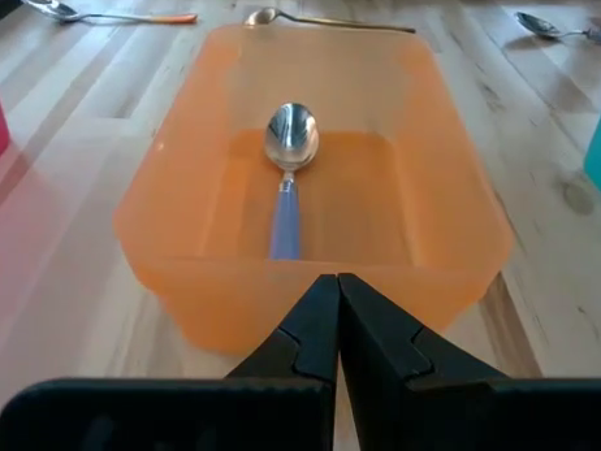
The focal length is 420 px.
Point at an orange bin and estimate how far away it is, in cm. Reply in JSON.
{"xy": [405, 224], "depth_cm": 23.0}
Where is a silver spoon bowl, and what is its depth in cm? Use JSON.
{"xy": [266, 14], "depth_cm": 43.1}
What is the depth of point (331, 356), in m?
0.06
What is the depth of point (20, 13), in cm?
43.5
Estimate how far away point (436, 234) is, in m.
0.20
